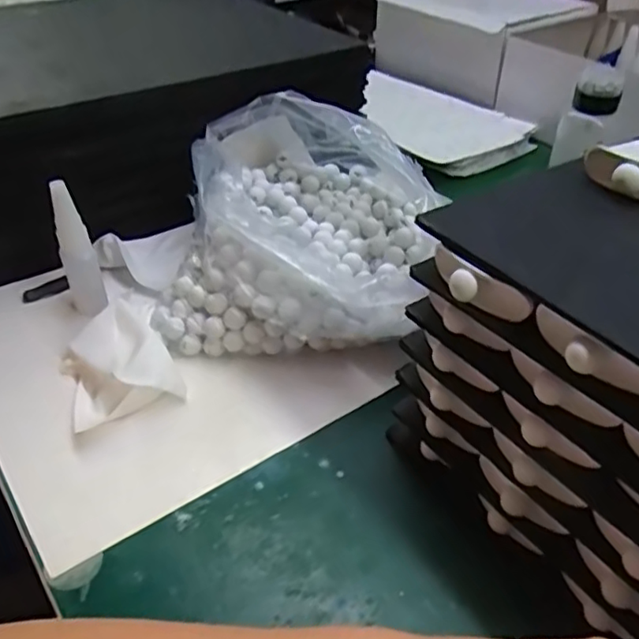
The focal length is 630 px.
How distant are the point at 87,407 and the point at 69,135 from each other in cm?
21.7

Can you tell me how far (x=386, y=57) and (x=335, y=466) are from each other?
81.6 cm

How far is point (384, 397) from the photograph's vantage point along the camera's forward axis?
444mm

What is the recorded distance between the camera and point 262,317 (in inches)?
17.73

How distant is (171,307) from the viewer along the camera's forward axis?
0.467 meters

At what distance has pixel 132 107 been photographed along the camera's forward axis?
51.4 centimetres

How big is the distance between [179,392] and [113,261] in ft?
0.564

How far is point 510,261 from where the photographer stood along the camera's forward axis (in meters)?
0.282

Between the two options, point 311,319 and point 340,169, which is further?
point 340,169

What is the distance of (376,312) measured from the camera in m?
0.446

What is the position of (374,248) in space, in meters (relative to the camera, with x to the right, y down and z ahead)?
(0.044, -0.058, 0.514)

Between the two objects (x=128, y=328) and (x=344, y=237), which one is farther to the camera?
(x=344, y=237)

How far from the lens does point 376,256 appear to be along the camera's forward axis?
0.512 meters

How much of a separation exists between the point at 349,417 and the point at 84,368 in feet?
0.612

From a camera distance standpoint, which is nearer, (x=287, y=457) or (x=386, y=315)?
(x=287, y=457)

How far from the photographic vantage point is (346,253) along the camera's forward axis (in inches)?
19.35

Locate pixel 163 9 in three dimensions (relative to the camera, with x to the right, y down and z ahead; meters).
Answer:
(-0.214, -0.426, 0.873)

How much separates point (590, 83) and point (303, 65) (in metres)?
0.302

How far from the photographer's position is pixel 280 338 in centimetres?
45.6

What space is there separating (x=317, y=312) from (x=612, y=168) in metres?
0.203

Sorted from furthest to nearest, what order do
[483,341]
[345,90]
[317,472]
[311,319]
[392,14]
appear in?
[392,14], [345,90], [311,319], [317,472], [483,341]

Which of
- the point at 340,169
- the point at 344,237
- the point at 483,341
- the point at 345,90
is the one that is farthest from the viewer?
the point at 345,90

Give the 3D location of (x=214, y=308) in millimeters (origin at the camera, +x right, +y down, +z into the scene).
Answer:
(-76, -8, 460)
